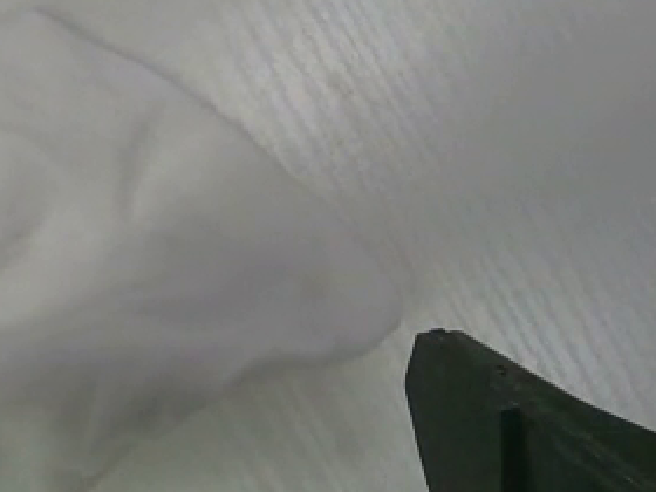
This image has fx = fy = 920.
Operator: farther from camera: the point at (5, 291) than the point at (640, 460)?
1) No
2) Yes
Robot: 2
Operator: I'd like the distance from the camera to the point at (436, 465).
1) 278mm
2) 74mm
3) 38mm
4) 143mm
Robot: 4
Operator: The point at (223, 378): more than 100mm from the lens or not?
1) No
2) Yes
Robot: 2
Operator: What depth does the camera see the point at (207, 55) at?
1) 66mm
2) 118mm
3) 213mm
Robot: 3
